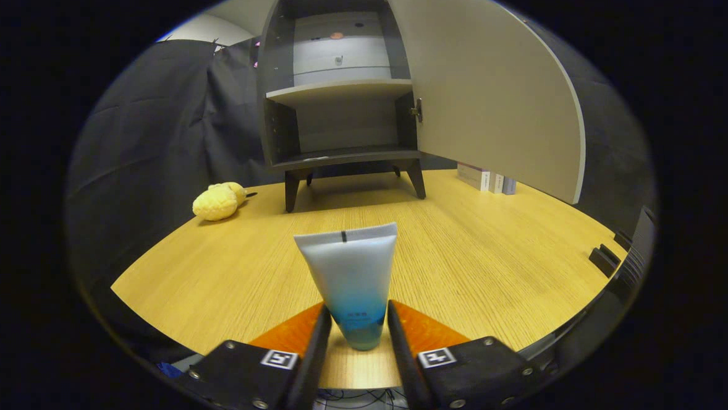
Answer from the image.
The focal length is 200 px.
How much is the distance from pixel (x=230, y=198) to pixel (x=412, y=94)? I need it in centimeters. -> My estimate is 55.8 centimeters.
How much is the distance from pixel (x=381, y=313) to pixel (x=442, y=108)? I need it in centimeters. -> My estimate is 33.0 centimeters.
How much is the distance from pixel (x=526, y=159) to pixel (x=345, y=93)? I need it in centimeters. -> My estimate is 43.1 centimeters.
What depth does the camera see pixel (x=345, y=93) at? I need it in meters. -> Roughly 0.421 meters from the viewpoint.
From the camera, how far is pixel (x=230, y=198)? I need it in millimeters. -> The depth is 473 millimeters.
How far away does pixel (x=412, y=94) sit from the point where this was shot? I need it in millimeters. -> The depth is 404 millimeters.
